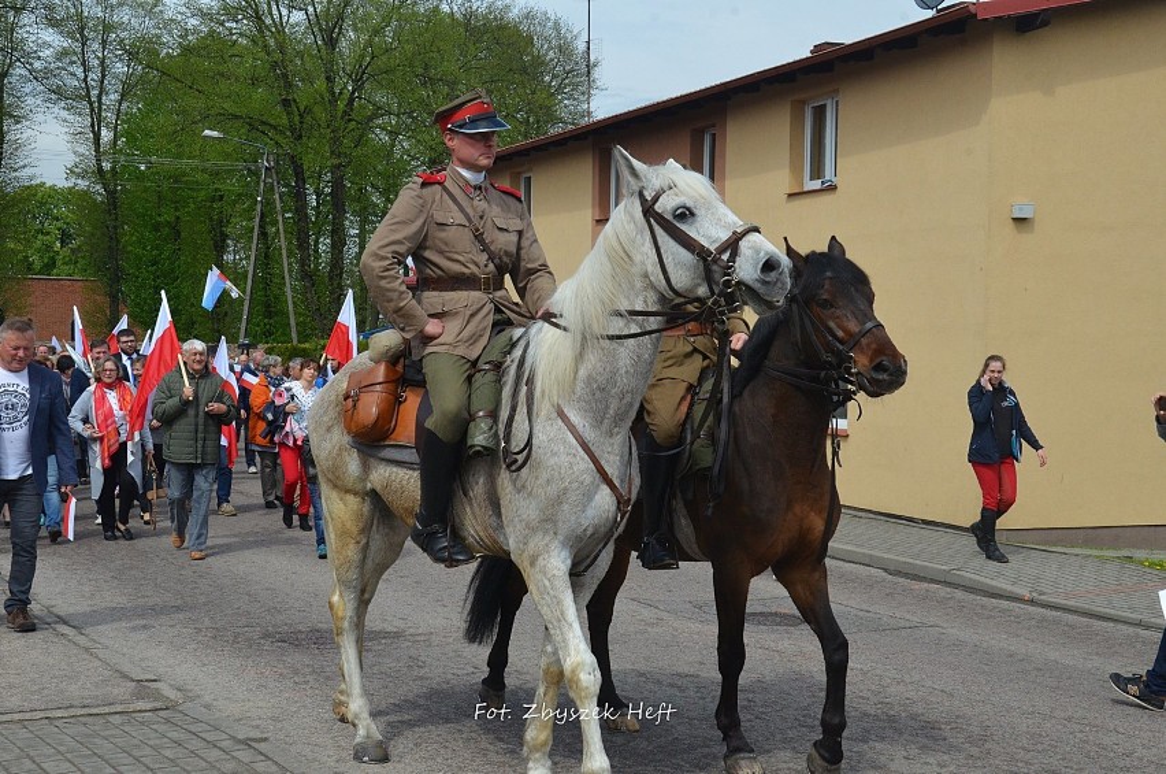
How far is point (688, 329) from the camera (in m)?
7.004
